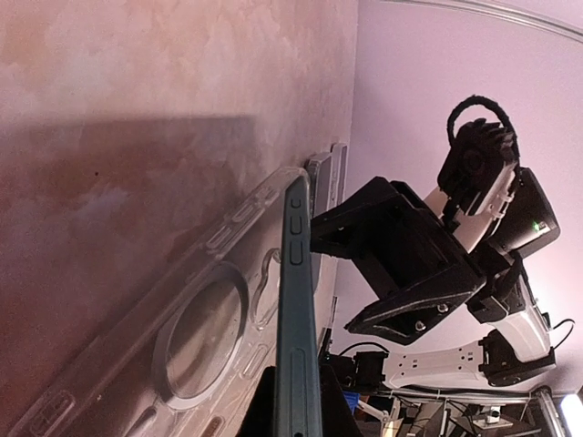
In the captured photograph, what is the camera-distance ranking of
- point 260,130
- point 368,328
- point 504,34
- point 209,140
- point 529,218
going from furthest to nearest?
point 504,34 > point 529,218 > point 368,328 > point 260,130 > point 209,140

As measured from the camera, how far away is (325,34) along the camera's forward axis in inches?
10.63

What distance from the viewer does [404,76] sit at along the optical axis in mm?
616

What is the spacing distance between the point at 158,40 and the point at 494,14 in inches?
29.38

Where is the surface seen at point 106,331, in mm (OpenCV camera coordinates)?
(-46, 28, 67)

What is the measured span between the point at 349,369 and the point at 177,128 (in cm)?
61.1

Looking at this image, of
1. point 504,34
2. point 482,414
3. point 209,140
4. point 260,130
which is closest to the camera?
point 209,140

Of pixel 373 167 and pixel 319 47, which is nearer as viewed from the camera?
pixel 319 47

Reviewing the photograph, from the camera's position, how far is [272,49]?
148 millimetres

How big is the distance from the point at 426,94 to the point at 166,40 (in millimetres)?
665

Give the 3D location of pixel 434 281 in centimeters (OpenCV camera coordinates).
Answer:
(8.2, 3.7, 17.4)

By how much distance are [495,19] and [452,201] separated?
2.093ft

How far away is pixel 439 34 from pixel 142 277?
0.730 meters

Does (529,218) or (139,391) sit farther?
(529,218)

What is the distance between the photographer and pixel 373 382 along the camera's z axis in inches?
21.93

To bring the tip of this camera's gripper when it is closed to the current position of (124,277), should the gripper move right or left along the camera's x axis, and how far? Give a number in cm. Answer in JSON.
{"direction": "left", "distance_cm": 4.4}

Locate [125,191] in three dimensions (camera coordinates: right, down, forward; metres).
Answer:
(-0.040, -0.007, 0.071)

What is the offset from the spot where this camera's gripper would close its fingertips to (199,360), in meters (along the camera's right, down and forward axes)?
(-0.037, 0.003, 0.017)

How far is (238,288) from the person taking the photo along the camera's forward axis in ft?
0.448

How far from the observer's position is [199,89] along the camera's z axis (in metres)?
0.095

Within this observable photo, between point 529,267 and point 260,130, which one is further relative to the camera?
point 529,267

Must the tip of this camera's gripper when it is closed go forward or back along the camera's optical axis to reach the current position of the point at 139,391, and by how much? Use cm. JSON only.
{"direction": "back", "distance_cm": 1.8}

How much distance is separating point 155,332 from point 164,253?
24mm

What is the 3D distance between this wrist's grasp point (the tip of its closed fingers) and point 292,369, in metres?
0.029

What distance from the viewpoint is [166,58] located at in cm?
7.5

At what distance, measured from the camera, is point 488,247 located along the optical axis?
244 mm

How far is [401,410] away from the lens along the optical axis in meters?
0.878
